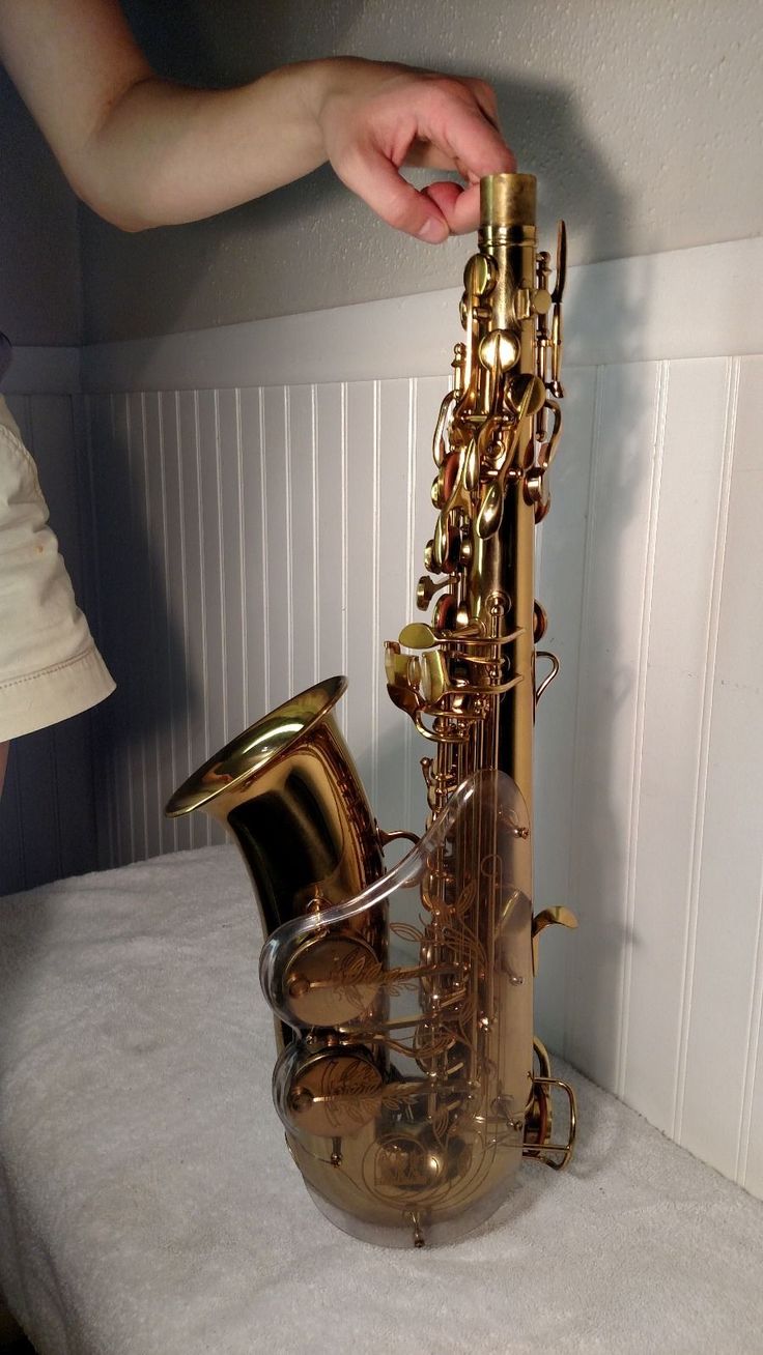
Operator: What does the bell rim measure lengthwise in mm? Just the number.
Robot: 122
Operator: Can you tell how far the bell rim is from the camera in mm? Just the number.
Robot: 941
